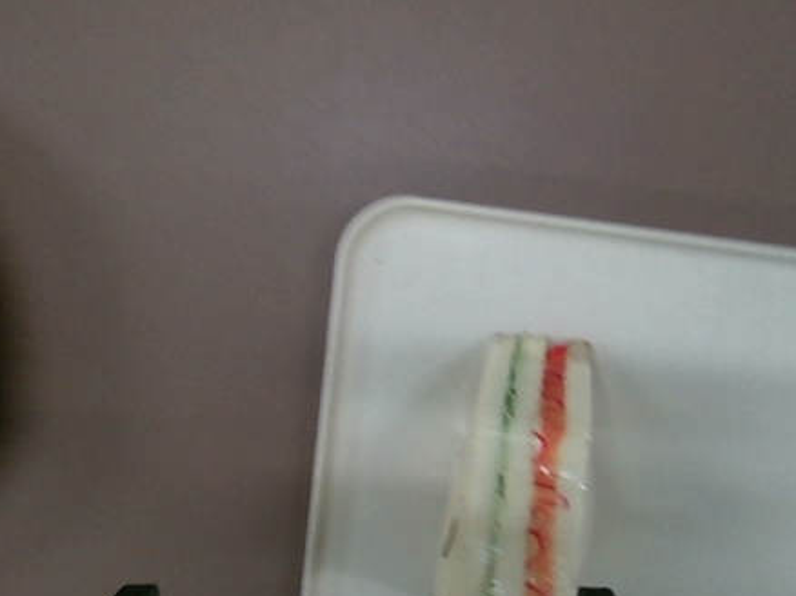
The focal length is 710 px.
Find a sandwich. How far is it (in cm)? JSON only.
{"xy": [522, 489], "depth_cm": 29.7}
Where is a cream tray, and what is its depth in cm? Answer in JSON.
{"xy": [786, 417], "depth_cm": 34.1}
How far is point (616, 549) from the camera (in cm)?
36.2
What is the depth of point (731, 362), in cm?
33.8
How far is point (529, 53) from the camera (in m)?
0.322
